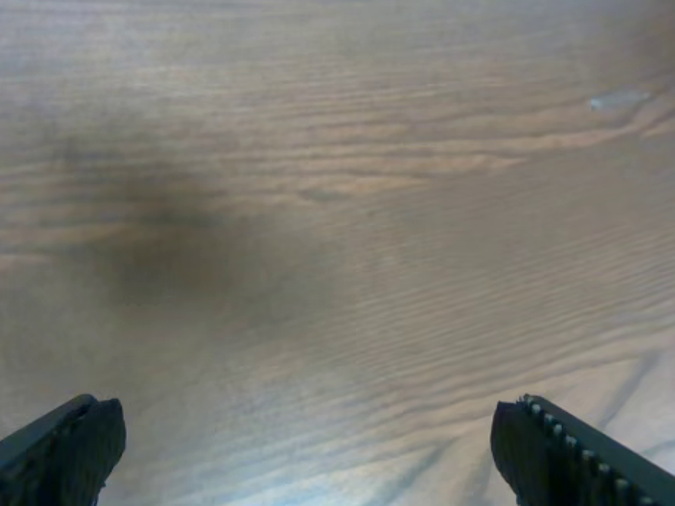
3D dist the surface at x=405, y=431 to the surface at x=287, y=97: 25.8 centimeters.
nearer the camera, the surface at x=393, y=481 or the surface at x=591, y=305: The surface at x=393, y=481.
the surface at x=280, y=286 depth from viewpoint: 31.5 centimeters.
